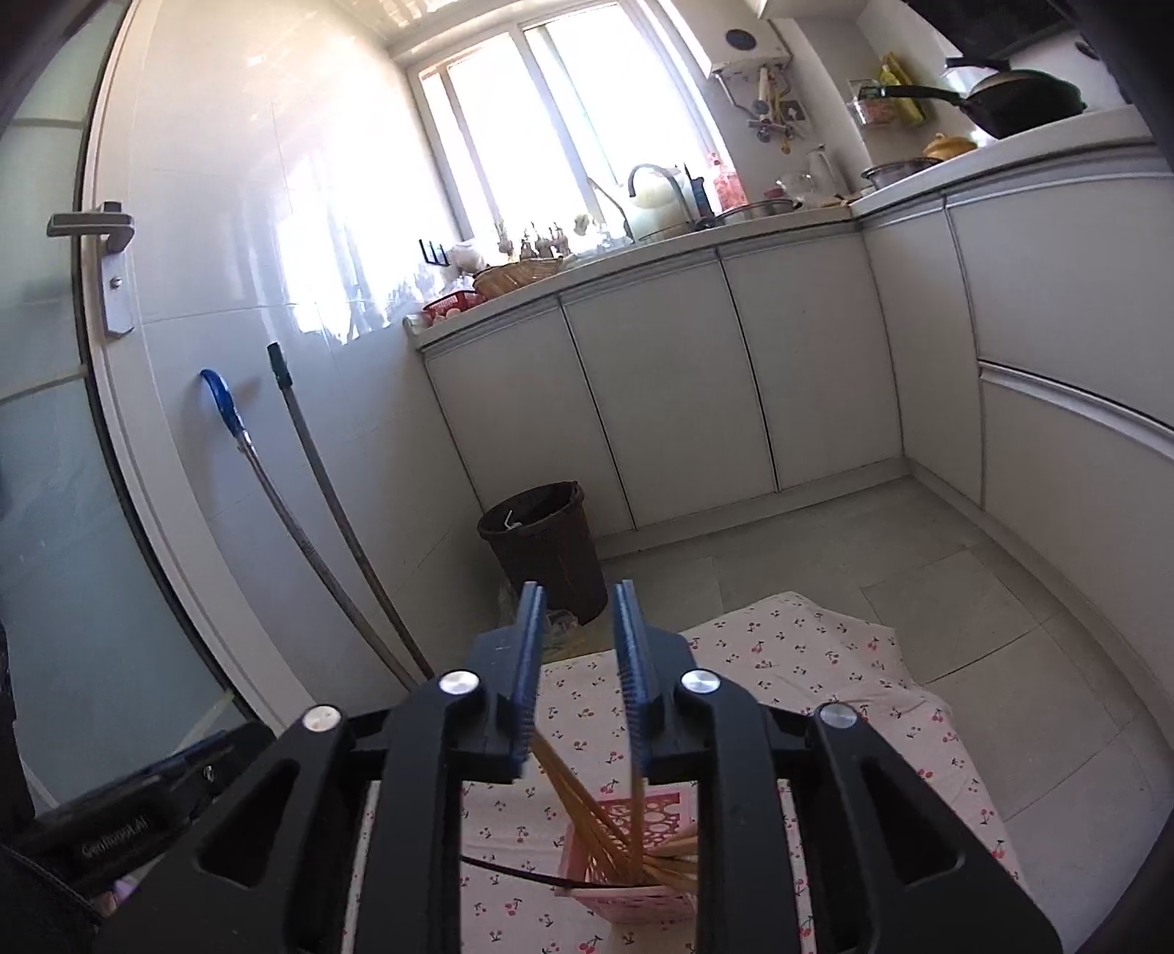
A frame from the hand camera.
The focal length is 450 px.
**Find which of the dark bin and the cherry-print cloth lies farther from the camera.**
The dark bin is the farther one.

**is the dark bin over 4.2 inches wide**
Yes

